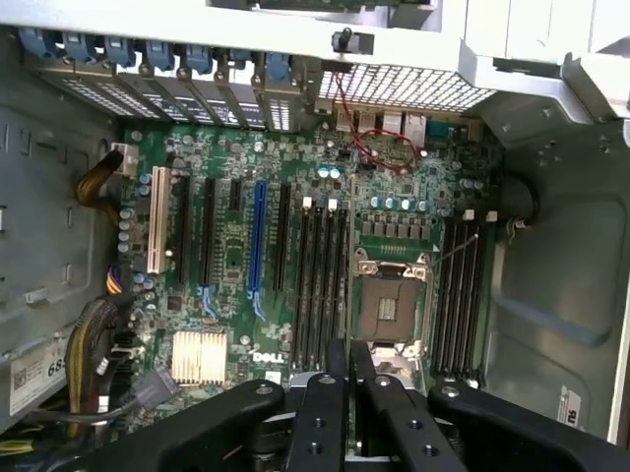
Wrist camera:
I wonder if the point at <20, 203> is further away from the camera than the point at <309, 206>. No.
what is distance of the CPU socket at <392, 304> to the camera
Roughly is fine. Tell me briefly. 13 inches, roughly.
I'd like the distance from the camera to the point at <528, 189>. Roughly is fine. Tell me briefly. It's about 12 inches away.
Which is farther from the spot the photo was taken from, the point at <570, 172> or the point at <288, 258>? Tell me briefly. The point at <288, 258> is farther.
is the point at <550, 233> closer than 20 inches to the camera Yes.
